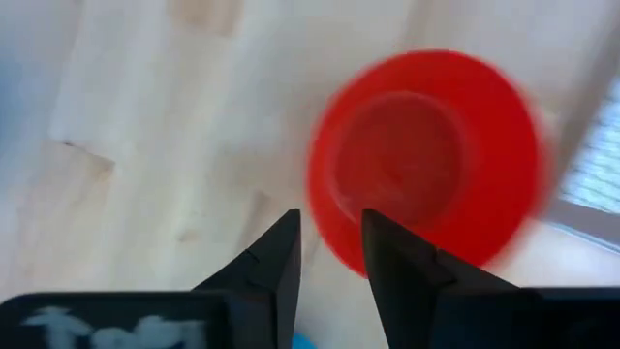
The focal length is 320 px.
- Where's the small red plastic mini bowl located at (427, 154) relative to the claw, left or right? Answer in a sentence.
- That's right.
- Camera-to-small red plastic mini bowl range in m? Tell me briefly.
- Depth: 0.184 m.
- What's the image-vertical offset of the small red plastic mini bowl from the gripper's line in the wrist camera in m? Answer in a sentence.
- Nudge it 0.001 m up.
